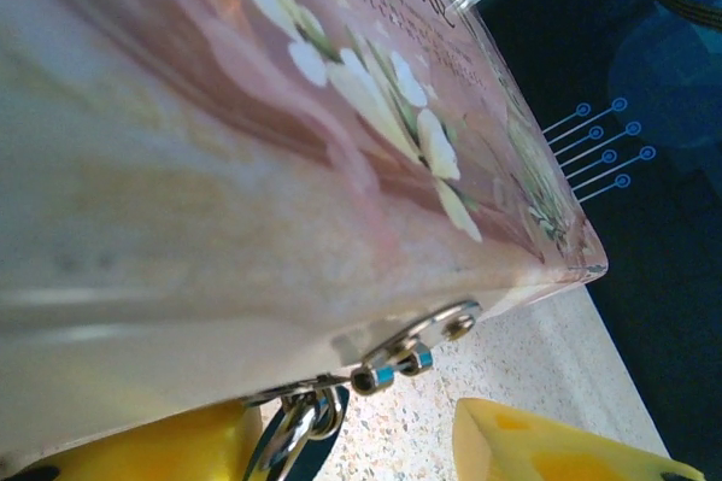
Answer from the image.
If the end effector wanted to touch the pink tin at [206, 140], how should it shift along each of its own axes, in m? No need to be exact. Reply in plain English.
Travel 0.02 m left, 0.06 m up and 0.02 m back.
sideways offset the small metal hasp at [416, 340] vs gripper
In m, please. No need to be exact. Reply in plain English.
0.01 m right, roughly.
Tell me whether the padlock at [287, 462] sits left of the fingers. Answer yes or no.
Yes.
